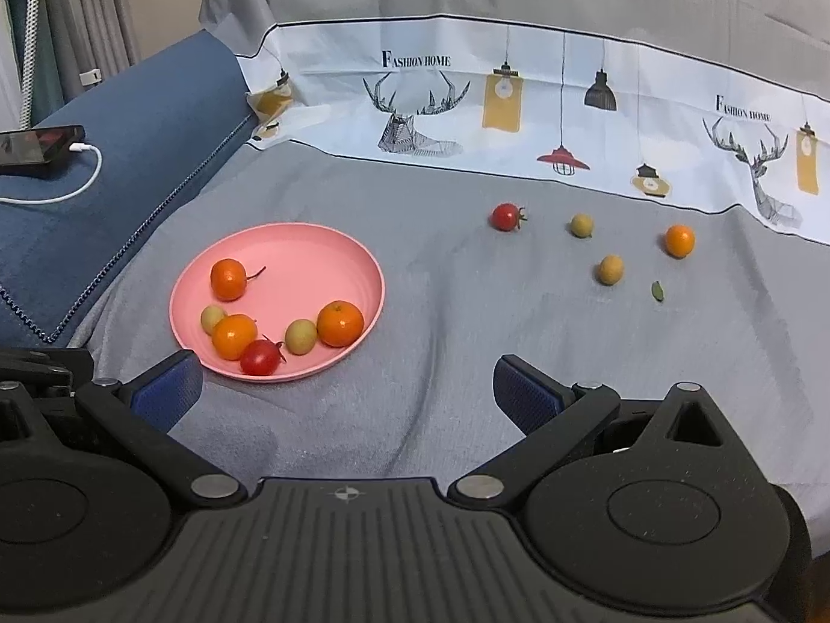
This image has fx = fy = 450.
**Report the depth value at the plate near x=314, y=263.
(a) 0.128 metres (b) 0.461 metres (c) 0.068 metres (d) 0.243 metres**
(b)

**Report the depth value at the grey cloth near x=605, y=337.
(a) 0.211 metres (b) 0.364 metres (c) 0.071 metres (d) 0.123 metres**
(b)

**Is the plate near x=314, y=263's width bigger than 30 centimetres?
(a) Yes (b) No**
(b)

